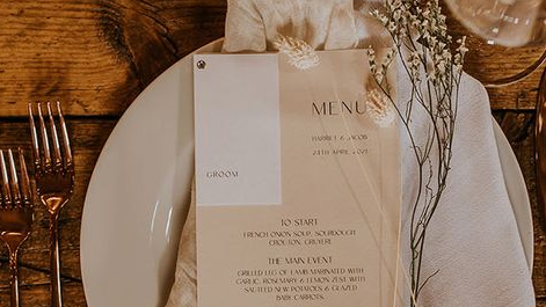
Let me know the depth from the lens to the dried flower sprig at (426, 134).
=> The dried flower sprig at (426, 134) is at a depth of 66.2 cm.
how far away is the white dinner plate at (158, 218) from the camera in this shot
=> The white dinner plate at (158, 218) sits 66.3 cm from the camera.
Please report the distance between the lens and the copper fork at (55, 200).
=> In camera coordinates, the copper fork at (55, 200) has a depth of 66.6 cm.
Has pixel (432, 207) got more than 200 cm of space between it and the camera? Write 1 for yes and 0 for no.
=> 0
